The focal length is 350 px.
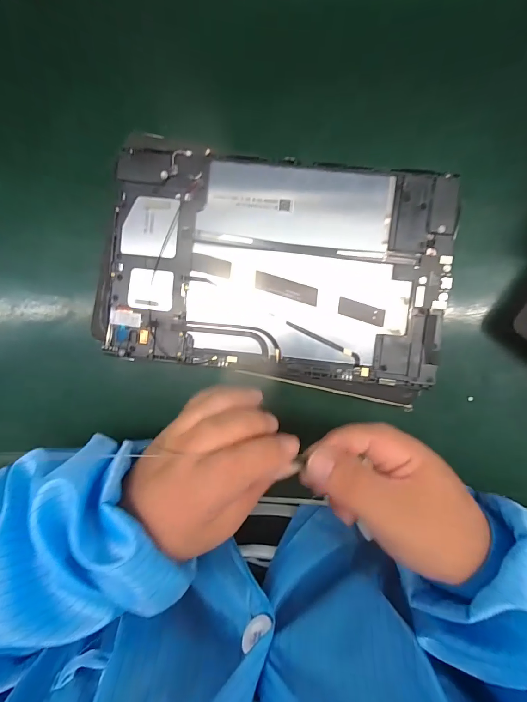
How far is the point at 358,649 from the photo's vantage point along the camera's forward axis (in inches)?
7.32

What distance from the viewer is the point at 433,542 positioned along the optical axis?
17.6 centimetres

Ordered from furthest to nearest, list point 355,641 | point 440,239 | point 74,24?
point 74,24, point 440,239, point 355,641

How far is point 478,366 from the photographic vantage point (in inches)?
10.65

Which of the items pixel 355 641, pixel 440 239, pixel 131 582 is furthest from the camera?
pixel 440 239

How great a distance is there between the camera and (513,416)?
0.271 m

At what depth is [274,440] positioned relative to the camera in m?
0.185

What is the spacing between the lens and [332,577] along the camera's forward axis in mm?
226

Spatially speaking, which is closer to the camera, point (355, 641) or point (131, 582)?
point (131, 582)

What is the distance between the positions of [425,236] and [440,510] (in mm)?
173

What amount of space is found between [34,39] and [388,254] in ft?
1.732

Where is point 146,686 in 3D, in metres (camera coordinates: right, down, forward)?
(-0.056, 0.162, 0.170)

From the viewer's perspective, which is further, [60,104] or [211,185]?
[60,104]

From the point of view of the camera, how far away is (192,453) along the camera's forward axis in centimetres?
18.2

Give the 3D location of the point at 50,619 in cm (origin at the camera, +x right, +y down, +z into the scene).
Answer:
(-10.8, 13.5, 17.8)

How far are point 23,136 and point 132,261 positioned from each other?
358 millimetres

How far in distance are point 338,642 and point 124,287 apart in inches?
10.21

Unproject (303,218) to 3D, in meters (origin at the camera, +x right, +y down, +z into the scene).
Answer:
(0.028, -0.094, 0.247)

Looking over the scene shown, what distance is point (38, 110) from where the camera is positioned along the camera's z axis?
0.463 meters

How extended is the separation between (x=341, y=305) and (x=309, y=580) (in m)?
0.183

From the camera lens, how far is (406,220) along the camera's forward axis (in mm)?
240

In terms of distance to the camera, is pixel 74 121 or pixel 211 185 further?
pixel 74 121

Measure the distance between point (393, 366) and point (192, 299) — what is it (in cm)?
15.3
